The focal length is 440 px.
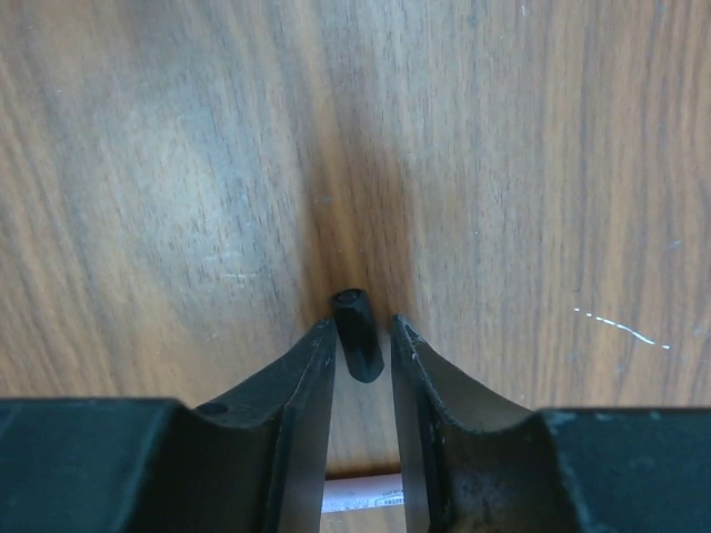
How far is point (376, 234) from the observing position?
14.1 centimetres

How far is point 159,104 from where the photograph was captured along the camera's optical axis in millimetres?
122

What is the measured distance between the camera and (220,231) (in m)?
0.136

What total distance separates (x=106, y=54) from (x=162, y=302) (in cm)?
7.4

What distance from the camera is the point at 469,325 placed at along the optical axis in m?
0.155

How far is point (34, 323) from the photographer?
0.466 ft

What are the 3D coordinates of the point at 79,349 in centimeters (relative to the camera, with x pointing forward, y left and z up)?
(14.7, 9.7, -2.6)

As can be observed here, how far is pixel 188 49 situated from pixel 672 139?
14.8 cm

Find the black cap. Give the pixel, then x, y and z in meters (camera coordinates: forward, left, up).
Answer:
(357, 320), at (0.141, 0.002, -0.015)

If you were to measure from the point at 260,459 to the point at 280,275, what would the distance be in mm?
95

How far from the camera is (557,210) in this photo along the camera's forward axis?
14.3 centimetres

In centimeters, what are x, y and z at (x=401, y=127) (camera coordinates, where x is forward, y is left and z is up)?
(12.9, -1.1, 4.3)

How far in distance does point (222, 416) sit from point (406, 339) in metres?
0.060

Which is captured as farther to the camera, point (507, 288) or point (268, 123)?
point (507, 288)

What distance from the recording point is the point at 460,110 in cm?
12.9

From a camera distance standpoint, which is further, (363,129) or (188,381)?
(188,381)

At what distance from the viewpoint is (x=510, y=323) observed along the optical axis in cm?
15.7
